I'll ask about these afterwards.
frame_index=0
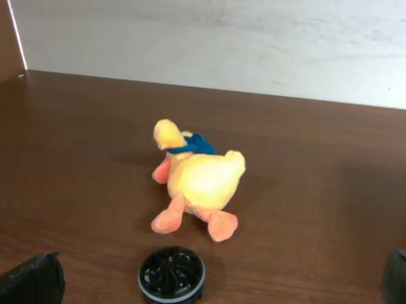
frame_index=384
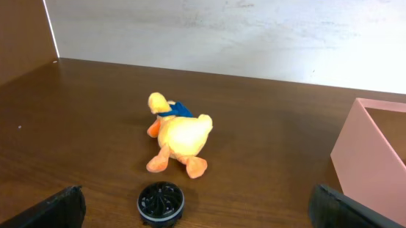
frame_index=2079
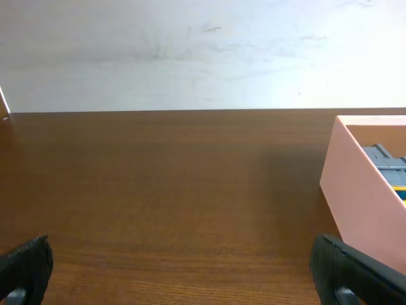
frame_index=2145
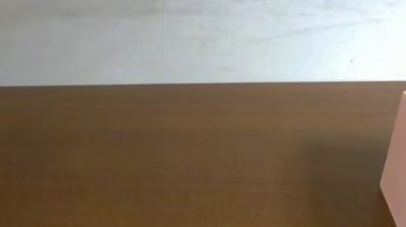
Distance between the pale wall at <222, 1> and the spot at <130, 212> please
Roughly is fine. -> 345 mm
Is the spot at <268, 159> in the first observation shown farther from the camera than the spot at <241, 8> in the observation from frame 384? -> no
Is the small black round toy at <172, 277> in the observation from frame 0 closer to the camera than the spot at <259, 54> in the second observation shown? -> yes
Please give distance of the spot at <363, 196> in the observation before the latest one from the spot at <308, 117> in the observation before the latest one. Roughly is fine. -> 336 mm
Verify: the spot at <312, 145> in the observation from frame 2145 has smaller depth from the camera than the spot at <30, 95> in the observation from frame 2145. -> yes
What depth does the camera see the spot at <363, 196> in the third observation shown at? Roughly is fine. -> 261 mm
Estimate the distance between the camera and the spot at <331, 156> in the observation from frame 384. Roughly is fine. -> 371 mm
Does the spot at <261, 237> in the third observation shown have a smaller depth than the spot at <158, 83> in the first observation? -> yes
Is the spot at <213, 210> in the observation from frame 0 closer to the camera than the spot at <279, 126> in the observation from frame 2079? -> yes
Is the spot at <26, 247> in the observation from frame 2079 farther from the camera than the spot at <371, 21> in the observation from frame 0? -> no
